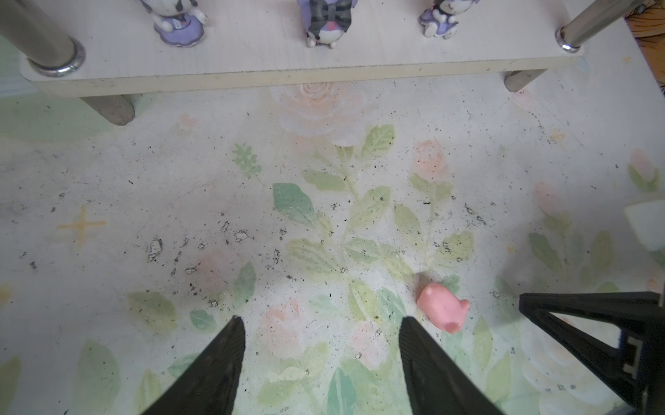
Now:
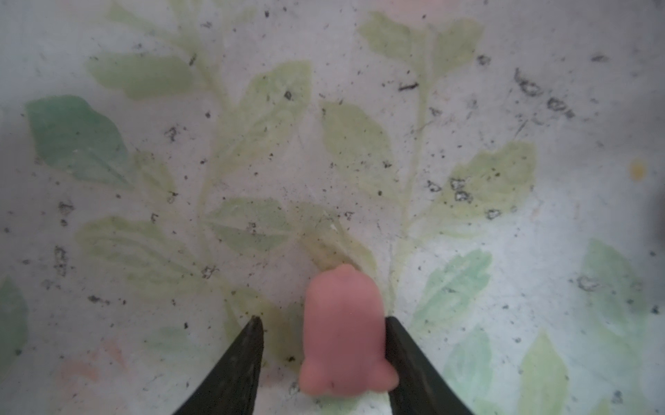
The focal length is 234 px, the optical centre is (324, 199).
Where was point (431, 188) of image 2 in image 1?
[435, 245]
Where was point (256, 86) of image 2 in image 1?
[369, 193]
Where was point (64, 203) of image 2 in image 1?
[282, 229]
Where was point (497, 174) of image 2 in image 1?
[460, 243]
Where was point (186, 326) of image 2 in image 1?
[330, 295]
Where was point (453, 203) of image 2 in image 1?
[444, 253]
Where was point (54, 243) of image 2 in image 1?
[275, 247]
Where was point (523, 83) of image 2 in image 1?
[467, 208]
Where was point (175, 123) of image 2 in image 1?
[335, 202]
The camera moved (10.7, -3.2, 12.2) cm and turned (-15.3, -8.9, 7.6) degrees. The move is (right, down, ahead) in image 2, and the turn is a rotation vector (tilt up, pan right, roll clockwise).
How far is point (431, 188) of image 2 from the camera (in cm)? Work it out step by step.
Same point in image 1: (435, 245)
Lens distortion: small
With the camera's turn undone = (435, 245) rotated by (15.3, 8.9, -7.6) degrees = (484, 164)
Shift in x = 484 - 431 = 53 px
Pixels from centre = 484 - 324 = 160 px
Depth = (focal length × move right - pixels from centre × move ahead) / shift = (234 × 10.7 - 160 × 12.2) / 53 = (2503.8 - 1952) / 53 = 551.8 / 53 = 10.4 cm
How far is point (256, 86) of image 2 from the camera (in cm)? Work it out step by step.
Same point in image 1: (369, 193)
Lens distortion: small, but non-square pixels can throw off triangulation
Depth ≈ 10.1 cm
